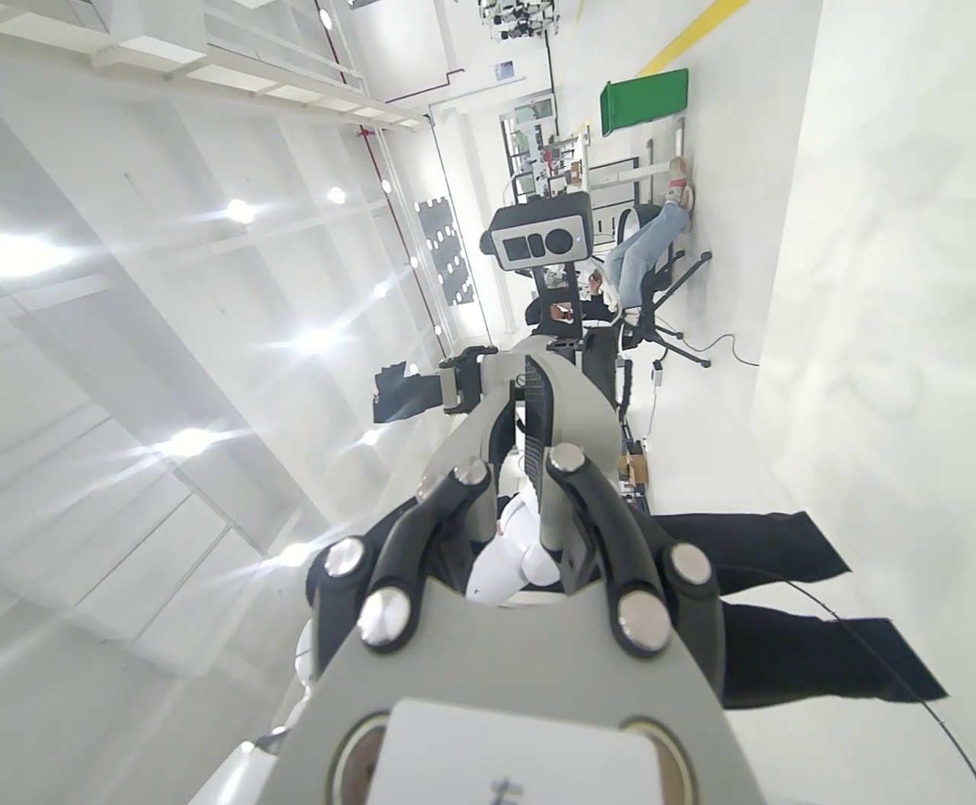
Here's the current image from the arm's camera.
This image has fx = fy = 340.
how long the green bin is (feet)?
1.6 ft end to end.
